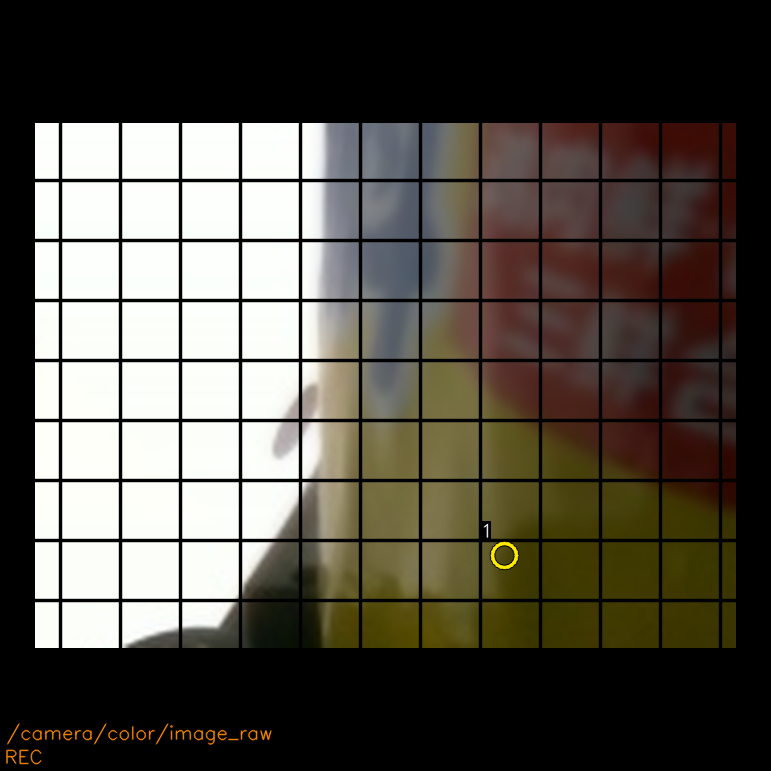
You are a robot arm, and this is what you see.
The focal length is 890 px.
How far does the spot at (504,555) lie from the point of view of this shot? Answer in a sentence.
From the look of it, the spot at (504,555) is 59 millimetres from the camera.

